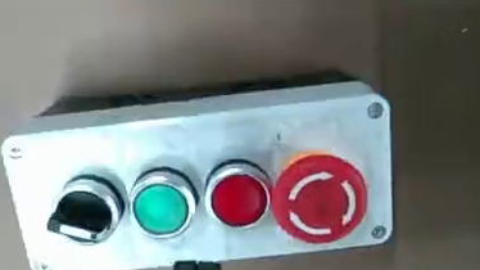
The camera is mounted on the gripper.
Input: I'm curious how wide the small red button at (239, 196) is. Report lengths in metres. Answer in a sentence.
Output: I'd put it at 0.024 m.
